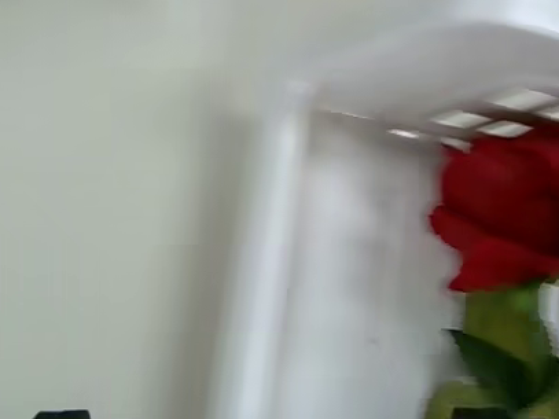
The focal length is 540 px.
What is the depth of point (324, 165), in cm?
26.0
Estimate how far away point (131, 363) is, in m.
0.241
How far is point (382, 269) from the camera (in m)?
0.264
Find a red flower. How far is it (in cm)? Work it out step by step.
Pixel: (504, 213)
Edge pixels: (501, 139), (530, 279)
Span in pixels = sqrt((530 - 501)^2 + (279 - 139)^2) = 143 px
Actual span ≈ 6.2 cm
Depth = focal length * actual span / span in pixels = 540 * 6.2 / 143 = 23.4 cm
